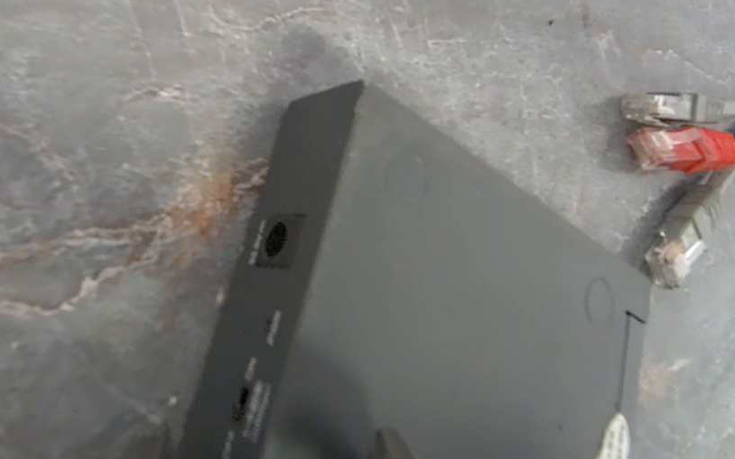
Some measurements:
Prompt: I'd like the distance from the camera to the spot at pixel x=91, y=333. I need it in cm. Just the number.
Response: 10.0

Prompt: please estimate depth for the spot at pixel x=116, y=426
I need it in cm. Just the number.
Response: 10.3

Prompt: Is the separation between the spot at pixel x=94, y=362 and the camera under 13 centimeters? Write 1 for yes and 0 for no.
Response: 1

Prompt: What's the camera depth reading for the spot at pixel x=108, y=203? I need it in cm. Just the number.
Response: 10.1

Prompt: Report the depth value at the spot at pixel x=151, y=413. I need it in cm. Just the number.
Response: 10.7

Prompt: Is the spot at pixel x=102, y=178 more than 19 centimeters from where the picture was taken? Write 1 for yes and 0 for no.
Response: 0

